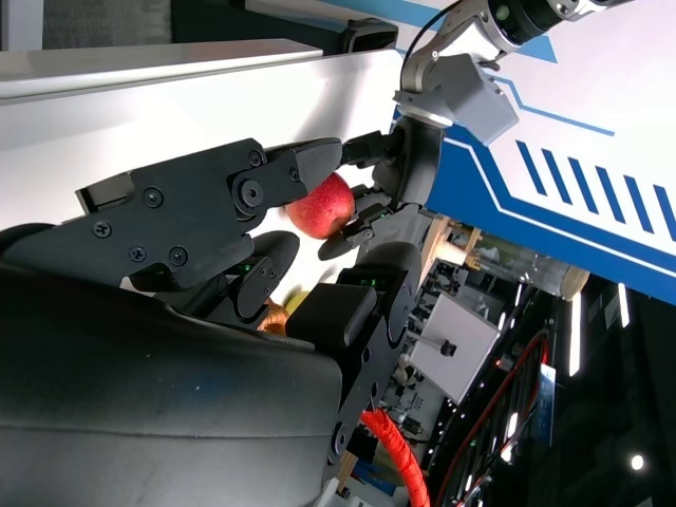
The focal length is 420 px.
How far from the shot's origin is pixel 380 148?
400 mm

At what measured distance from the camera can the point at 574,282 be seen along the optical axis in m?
1.331

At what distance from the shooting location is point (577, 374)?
3.881 m

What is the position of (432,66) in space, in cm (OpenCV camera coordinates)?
(7.9, -16.7, 36.2)

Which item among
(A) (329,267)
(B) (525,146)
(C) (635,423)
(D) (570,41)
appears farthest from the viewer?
(C) (635,423)

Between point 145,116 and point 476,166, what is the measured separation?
985 millimetres

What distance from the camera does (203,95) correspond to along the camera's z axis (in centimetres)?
24.6

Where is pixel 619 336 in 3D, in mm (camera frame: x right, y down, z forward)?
(2433, 699, 3608)

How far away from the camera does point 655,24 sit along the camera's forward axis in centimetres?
75.2

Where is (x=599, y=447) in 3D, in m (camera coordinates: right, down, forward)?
(1.972, 1.459, 3.148)

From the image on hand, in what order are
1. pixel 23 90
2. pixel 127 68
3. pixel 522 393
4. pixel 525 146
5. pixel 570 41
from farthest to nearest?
pixel 522 393, pixel 525 146, pixel 570 41, pixel 127 68, pixel 23 90

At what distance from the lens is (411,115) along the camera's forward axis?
1.311 ft

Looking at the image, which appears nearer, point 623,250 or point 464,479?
point 623,250

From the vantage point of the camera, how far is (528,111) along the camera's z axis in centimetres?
94.2

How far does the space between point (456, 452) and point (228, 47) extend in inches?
206.43

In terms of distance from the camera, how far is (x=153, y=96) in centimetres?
21.4

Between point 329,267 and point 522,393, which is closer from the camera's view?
point 329,267

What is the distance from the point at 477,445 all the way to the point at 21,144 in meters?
5.198

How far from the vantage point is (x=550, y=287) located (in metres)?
1.417

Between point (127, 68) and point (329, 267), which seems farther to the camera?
point (329, 267)

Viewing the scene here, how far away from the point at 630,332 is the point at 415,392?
2.350m

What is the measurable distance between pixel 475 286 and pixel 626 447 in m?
2.244

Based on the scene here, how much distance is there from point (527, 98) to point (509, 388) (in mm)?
4433
